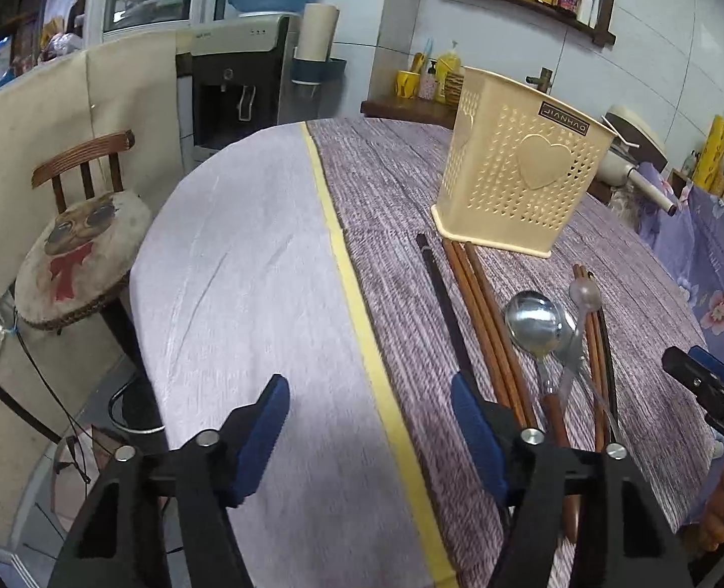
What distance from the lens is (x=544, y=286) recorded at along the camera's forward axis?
9.71 inches

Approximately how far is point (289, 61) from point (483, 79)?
0.680 meters

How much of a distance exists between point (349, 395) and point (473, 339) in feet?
0.299

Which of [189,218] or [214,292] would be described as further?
[189,218]

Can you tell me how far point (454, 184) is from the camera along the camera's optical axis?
0.248m

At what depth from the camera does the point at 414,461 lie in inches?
5.14

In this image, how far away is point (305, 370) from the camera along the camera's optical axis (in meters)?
0.160

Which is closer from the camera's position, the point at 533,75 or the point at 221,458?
the point at 221,458

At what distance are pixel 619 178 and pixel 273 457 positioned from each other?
3.320 feet

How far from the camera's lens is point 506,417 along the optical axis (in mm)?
83

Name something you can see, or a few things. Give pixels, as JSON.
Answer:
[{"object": "chair", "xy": [77, 241]}]

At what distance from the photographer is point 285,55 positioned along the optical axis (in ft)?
1.924

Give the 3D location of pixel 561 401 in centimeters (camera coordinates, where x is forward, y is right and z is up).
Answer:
(16.0, 12.8, -6.9)

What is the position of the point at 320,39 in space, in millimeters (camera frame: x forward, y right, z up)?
(567, -108, 630)

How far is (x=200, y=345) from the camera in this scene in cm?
15.9

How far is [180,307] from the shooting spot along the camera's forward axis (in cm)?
17.6

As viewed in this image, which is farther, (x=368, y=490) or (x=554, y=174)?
(x=554, y=174)

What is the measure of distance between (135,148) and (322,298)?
2.745 ft
